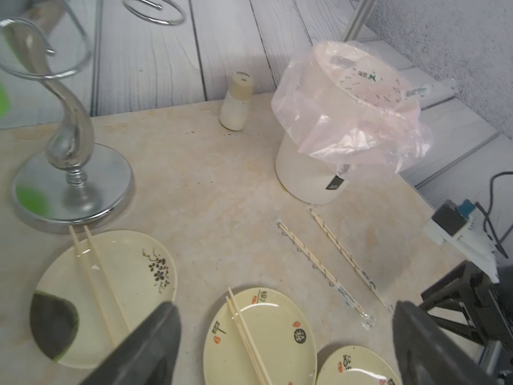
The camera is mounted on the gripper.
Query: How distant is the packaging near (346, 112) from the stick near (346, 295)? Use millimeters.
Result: Around 282 millimeters, point to point.
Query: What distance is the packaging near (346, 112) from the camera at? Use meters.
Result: It's about 0.384 meters away.
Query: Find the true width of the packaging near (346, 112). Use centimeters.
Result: My estimate is 23.7 centimeters.
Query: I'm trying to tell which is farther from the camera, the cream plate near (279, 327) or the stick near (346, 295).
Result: The stick, by depth.
